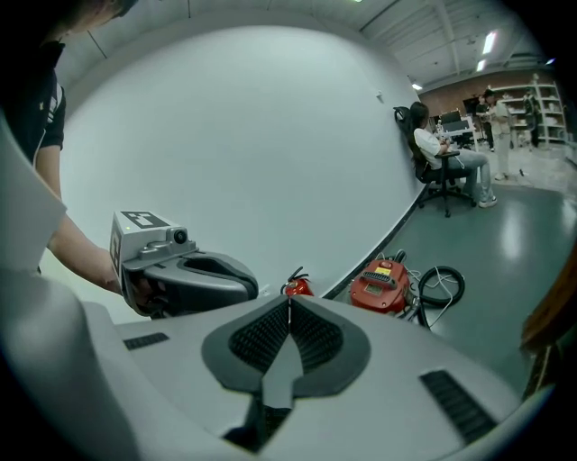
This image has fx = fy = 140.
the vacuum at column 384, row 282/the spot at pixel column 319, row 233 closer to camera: the vacuum at column 384, row 282
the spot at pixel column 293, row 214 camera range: 29.3 inches
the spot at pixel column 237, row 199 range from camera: 24.8 inches
